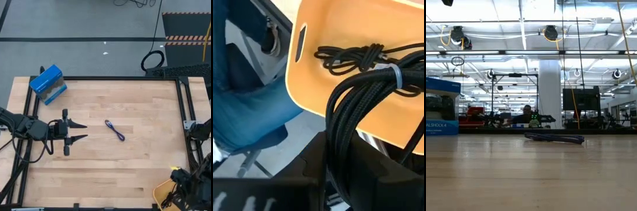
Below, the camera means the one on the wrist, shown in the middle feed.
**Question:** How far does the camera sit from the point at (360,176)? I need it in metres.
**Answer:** approximately 0.071m

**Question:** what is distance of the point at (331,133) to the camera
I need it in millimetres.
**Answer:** approximately 90mm

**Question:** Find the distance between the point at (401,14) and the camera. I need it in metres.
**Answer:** approximately 0.224m

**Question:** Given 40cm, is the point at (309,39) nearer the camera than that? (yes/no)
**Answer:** yes

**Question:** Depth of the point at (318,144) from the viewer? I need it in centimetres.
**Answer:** approximately 8.7cm

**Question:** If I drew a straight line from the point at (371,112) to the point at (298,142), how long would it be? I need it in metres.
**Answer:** approximately 1.252m

